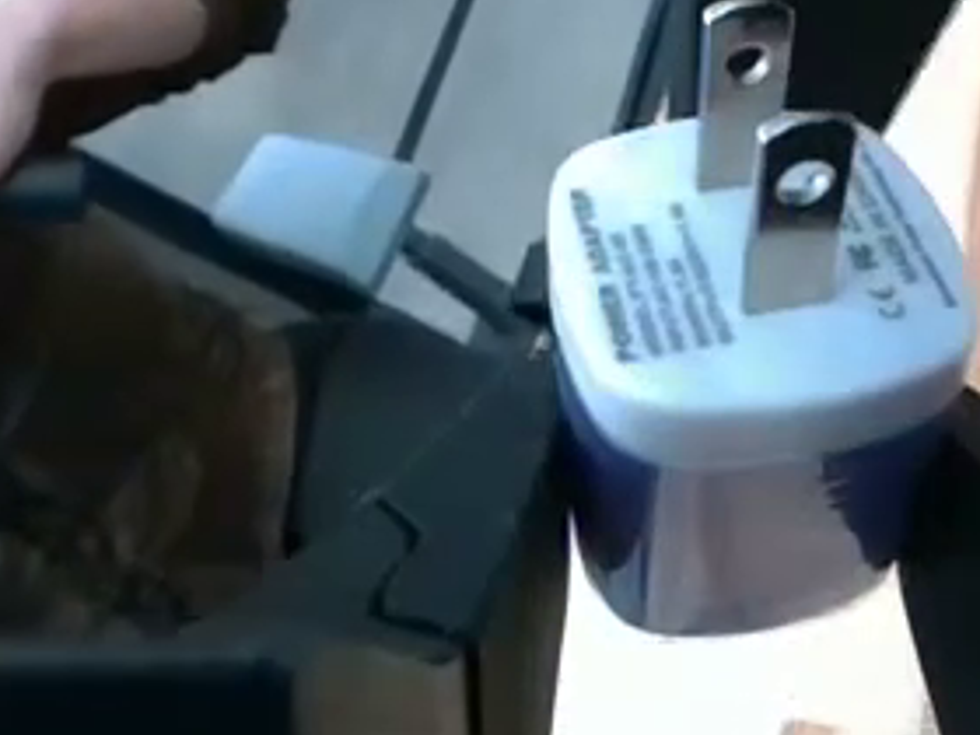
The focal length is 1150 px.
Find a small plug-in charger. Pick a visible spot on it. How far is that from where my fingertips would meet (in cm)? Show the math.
Where the fingertips would meet: pixel (741, 411), depth ≈ 10.9 cm
Small plug-in charger: pixel (736, 393), depth ≈ 7.4 cm
Forward = object depth - fingertip depth = 7.4 - 10.9 = -3.5 cm
Right of the fingertips ≈ -0.4 cm
Down from the fingertips ≈ -0.7 cm
Total distance = √(forward² + right² + down²) = √((-3.5)² + (-0.4)² + (-0.7)²) = 3.6 cm
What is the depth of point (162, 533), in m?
0.696
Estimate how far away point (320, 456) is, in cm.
78.4
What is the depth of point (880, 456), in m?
0.081
